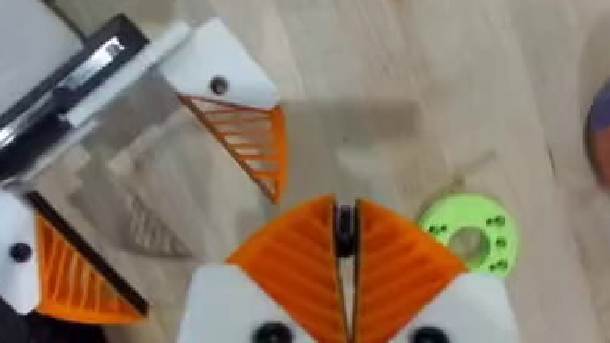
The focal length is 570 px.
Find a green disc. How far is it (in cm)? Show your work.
Position in the image: (466, 216)
Edges: (440, 199), (514, 260)
Span in the image = sqrt((514 - 440)^2 + (260 - 199)^2) = 96 px
Real span ≈ 8.4 cm
Depth = focal length * real span / span in the image = 570 * 8.4 / 96 = 49.9 cm
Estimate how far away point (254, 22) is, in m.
0.452
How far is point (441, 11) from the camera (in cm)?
46.9
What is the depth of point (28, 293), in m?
0.287
